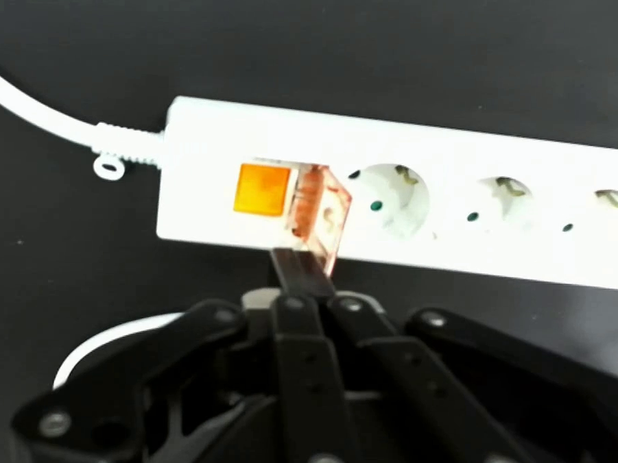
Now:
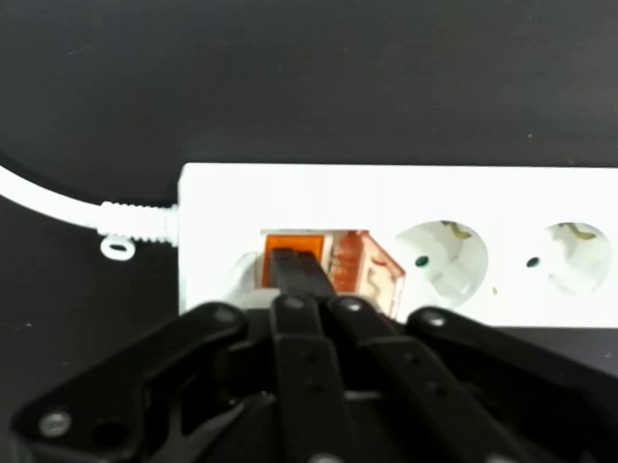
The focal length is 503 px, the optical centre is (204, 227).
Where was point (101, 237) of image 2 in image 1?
[95, 155]
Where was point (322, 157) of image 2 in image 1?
[296, 102]
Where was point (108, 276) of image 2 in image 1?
[97, 192]
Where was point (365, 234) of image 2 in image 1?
[325, 169]
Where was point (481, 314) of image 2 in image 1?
[421, 254]
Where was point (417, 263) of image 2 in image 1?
[372, 207]
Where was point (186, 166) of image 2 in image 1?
[177, 99]
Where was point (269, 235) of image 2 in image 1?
[243, 164]
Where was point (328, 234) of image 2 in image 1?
[294, 167]
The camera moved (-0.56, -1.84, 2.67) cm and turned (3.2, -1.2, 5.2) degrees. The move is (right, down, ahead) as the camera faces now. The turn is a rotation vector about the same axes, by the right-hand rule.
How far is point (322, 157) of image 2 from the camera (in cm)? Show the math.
In image 1: (296, 102)
Lens distortion: small
With the camera's turn undone = (296, 102) rotated by (-3.2, 1.2, -5.2) degrees = (295, 123)
Shift in y = 123 − 157 = -34 px
Pixels from centre = 123 − 227 = -104 px
Depth = (focal length × move down − pixels from centre × move ahead) ÷ shift = (503 × (-1.84) − (-104) × 2.67) ÷ (-34) = (-925.52 − (-277.68)) ÷ (-34) = -647.84 ÷ (-34) = 19.1 cm
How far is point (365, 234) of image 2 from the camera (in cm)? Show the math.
In image 1: (325, 169)
Lens distortion: small
With the camera's turn undone = (325, 169) rotated by (-3.2, 1.2, -5.2) degrees = (331, 186)
Shift in y = 186 − 234 = -48 px
Pixels from centre = 186 − 227 = -41 px
Depth = (focal length × move down − pixels from centre × move ahead) ÷ shift = (503 × (-1.84) − (-41) × 2.67) ÷ (-48) = (-925.52 − (-109.47)) ÷ (-48) = -816.05 ÷ (-48) = 17.0 cm
